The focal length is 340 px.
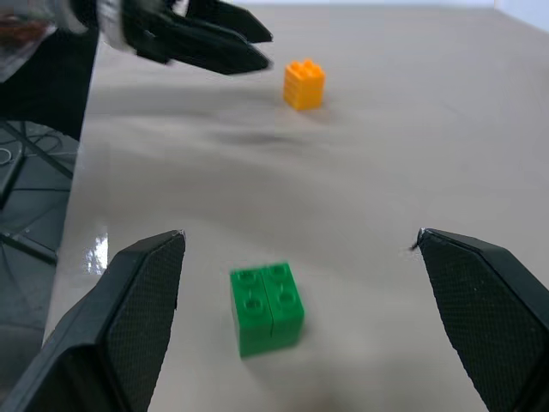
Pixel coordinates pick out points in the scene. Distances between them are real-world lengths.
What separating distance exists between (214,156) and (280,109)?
0.10 meters

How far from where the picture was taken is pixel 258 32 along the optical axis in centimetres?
28.9

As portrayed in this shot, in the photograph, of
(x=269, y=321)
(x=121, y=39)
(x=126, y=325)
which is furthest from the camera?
(x=121, y=39)

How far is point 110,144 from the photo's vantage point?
291 mm

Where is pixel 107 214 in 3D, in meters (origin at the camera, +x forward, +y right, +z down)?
(0.236, -0.114, 0.006)

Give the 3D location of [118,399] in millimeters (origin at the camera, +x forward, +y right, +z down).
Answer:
(61, -27, 35)

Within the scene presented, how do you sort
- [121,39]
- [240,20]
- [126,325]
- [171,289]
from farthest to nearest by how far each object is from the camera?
[240,20]
[121,39]
[171,289]
[126,325]

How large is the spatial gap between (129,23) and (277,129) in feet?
0.50

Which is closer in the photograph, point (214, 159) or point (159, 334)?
point (159, 334)

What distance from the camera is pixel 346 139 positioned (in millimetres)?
316

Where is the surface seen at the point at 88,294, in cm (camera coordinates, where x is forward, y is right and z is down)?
(6.3, -3.4, 1.7)

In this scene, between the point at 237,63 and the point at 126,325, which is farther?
the point at 237,63

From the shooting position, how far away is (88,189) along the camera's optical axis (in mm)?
253

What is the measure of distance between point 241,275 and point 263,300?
0.054 feet

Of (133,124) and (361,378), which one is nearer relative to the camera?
(361,378)

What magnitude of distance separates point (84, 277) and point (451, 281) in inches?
7.73

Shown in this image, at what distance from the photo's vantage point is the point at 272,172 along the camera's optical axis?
0.908 feet

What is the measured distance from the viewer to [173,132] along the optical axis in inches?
12.12

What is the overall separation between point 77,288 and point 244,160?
15.4 cm

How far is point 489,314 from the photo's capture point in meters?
0.07

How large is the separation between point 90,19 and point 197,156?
11.9 centimetres

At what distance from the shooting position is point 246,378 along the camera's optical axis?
0.17 m

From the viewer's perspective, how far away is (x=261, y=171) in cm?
27.6
